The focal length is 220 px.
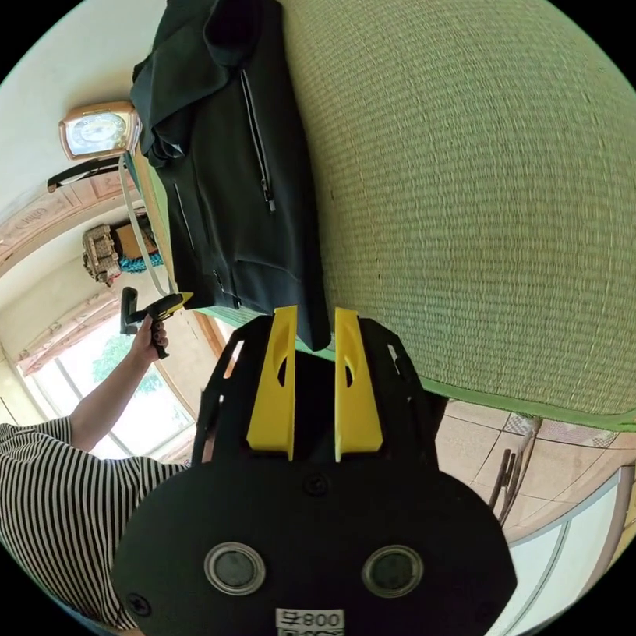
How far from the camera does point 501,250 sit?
11.2 centimetres

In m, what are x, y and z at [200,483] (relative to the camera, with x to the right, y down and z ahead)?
(-0.030, 0.042, 0.041)

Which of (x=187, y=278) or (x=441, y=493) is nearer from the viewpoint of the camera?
(x=441, y=493)

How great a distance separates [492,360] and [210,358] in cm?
372.1

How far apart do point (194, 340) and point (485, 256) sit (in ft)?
11.872

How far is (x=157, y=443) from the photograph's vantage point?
299.8cm

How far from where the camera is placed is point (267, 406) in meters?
0.069

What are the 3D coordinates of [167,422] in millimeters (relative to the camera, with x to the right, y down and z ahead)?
(-2625, 1822, 3045)

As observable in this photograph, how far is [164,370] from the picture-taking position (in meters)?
2.799

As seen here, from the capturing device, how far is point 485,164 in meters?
0.093

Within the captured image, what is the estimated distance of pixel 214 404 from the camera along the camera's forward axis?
69 millimetres

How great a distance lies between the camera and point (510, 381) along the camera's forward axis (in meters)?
0.140

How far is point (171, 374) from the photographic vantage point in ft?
9.478

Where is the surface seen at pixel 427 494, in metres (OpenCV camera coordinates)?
(0.028, 0.045, 0.041)

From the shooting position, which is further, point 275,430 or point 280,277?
point 280,277

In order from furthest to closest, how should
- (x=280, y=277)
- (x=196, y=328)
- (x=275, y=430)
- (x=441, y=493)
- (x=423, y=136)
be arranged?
(x=196, y=328) > (x=280, y=277) > (x=423, y=136) > (x=275, y=430) > (x=441, y=493)

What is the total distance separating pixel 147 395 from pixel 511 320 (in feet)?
13.439

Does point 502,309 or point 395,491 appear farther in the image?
point 502,309

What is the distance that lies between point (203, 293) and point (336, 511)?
57.3 cm

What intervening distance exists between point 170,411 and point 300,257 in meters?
4.128

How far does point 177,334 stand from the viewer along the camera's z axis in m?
2.879

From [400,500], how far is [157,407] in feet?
13.717

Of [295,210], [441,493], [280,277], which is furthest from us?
[280,277]
